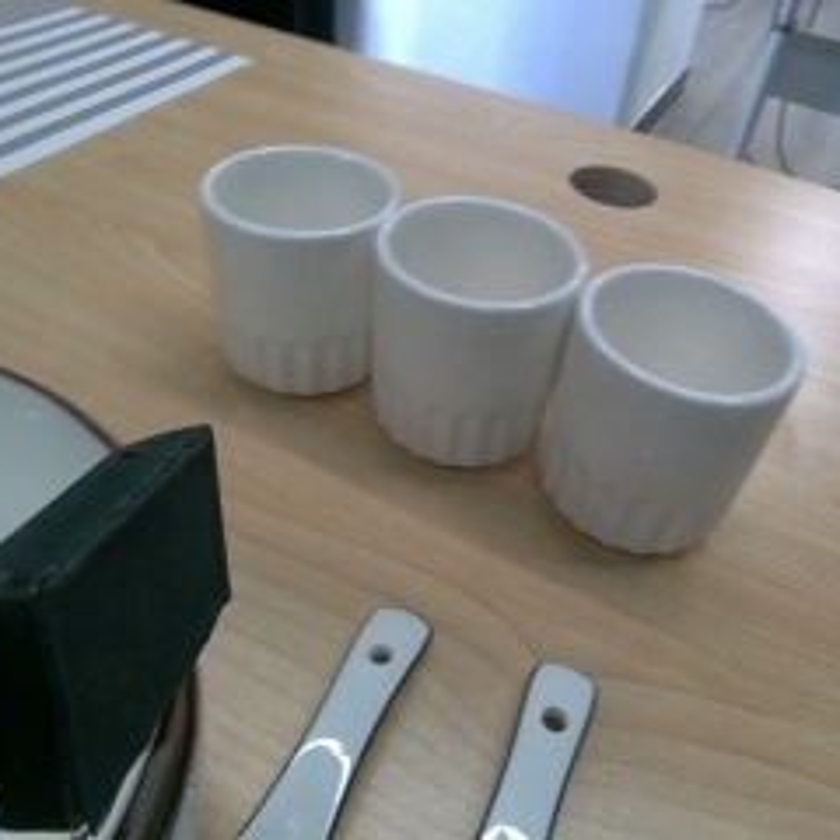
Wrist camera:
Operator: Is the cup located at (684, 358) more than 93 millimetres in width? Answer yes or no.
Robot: No.
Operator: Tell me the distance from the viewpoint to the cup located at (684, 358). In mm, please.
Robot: 243 millimetres.
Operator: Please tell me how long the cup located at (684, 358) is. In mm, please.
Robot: 87 millimetres.
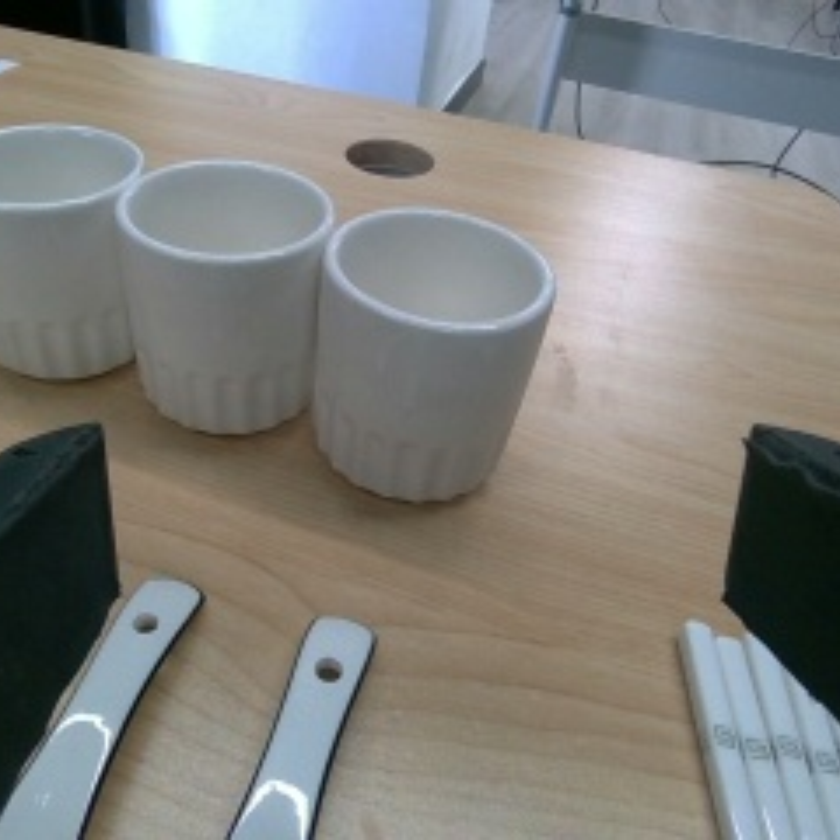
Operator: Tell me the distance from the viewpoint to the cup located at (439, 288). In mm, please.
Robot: 239 millimetres.
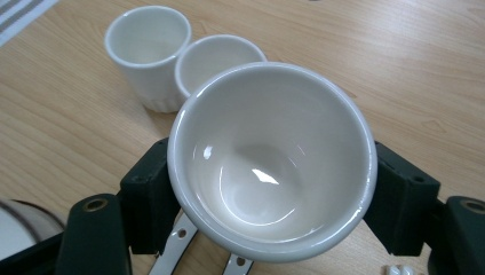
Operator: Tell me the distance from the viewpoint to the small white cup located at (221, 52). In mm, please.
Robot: 187 millimetres.
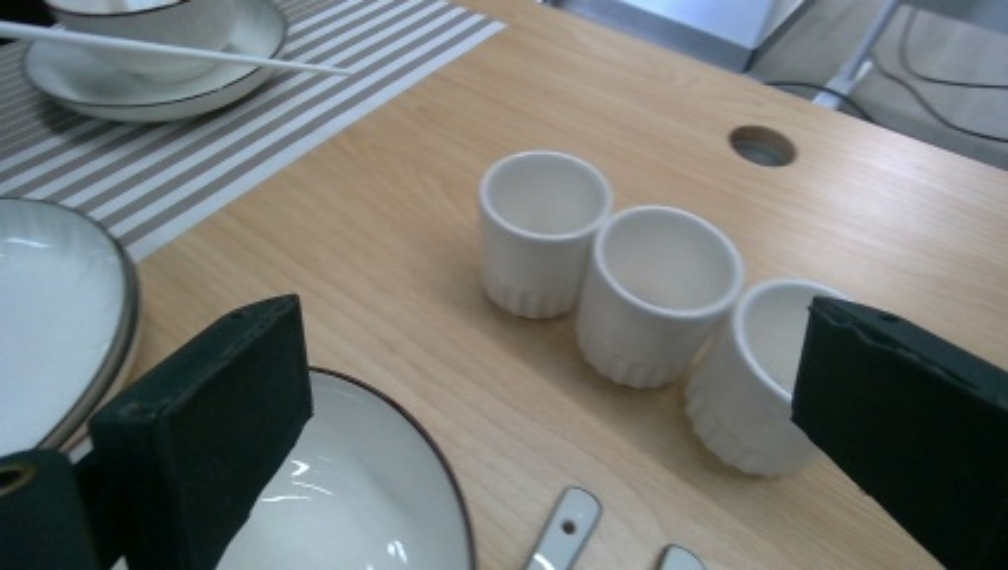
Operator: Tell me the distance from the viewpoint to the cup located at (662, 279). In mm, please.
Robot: 258 millimetres.
